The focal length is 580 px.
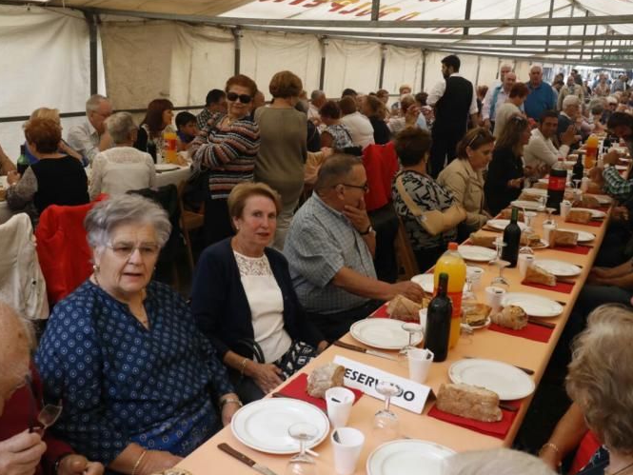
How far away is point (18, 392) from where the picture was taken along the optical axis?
1.58 metres

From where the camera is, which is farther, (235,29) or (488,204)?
(235,29)

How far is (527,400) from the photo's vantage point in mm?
1882

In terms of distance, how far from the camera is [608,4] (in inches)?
358

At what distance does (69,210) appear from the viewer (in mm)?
3588

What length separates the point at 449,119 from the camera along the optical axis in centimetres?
723

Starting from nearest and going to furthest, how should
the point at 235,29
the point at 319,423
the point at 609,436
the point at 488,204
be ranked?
1. the point at 609,436
2. the point at 319,423
3. the point at 488,204
4. the point at 235,29

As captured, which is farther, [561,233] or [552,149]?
[552,149]

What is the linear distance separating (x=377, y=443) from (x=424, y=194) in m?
2.61

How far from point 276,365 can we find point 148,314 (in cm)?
77

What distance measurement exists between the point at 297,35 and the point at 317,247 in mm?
9093

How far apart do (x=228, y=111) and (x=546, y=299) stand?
2.63 meters

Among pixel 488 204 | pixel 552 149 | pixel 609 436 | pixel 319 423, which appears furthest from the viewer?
pixel 552 149

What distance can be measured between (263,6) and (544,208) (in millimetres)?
4495

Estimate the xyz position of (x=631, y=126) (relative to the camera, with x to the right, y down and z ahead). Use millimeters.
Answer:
(3204, -1136, 5934)

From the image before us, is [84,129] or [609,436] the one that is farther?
[84,129]

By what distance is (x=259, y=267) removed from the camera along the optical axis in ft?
8.40

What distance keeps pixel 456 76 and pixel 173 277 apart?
4170 mm

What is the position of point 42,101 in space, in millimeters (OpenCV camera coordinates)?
(-3272, -1624, 6776)

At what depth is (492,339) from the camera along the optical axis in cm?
233

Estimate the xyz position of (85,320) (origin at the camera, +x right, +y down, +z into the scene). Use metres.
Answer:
(-0.72, 0.26, 1.77)

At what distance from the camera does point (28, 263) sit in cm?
351

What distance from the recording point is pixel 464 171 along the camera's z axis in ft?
15.0
